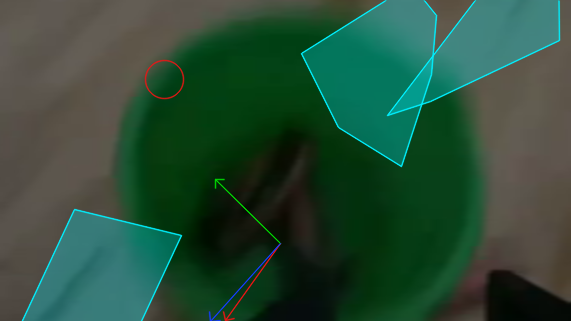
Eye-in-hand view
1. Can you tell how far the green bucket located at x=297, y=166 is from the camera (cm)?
Roughly 33.9 centimeters.
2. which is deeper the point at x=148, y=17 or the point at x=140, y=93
The point at x=148, y=17.
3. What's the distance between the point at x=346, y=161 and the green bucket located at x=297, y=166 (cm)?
Roughly 3.2 centimeters.
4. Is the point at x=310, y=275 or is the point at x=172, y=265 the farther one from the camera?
The point at x=310, y=275.
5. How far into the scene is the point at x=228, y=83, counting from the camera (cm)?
Roughly 29.8 centimeters.
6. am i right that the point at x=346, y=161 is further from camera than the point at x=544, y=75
No.
